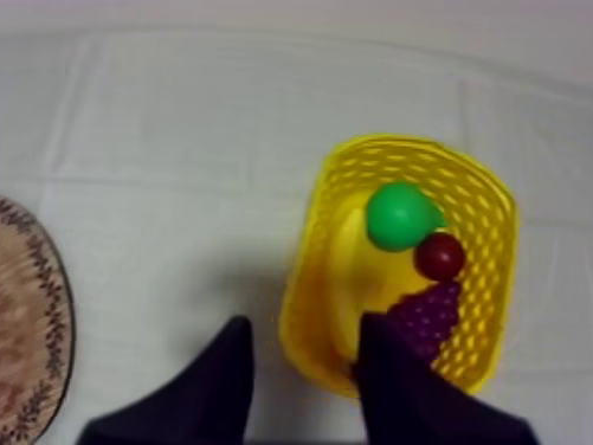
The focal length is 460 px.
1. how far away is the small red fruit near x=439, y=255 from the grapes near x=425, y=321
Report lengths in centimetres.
6.2 centimetres
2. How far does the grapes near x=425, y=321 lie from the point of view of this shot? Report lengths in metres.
0.397 metres
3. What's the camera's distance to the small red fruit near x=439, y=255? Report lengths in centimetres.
40.6 centimetres
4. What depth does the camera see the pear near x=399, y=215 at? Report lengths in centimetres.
40.1 centimetres
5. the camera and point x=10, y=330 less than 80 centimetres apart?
yes
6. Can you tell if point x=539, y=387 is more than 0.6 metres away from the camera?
no
